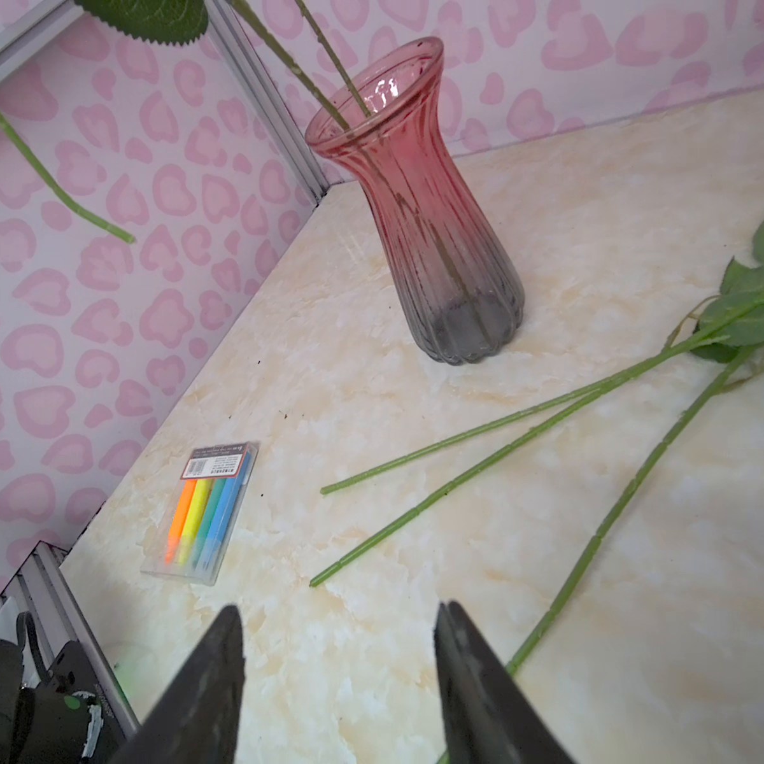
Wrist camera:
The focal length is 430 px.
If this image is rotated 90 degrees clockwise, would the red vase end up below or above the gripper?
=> Below.
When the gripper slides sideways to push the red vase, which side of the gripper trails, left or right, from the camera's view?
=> Left.
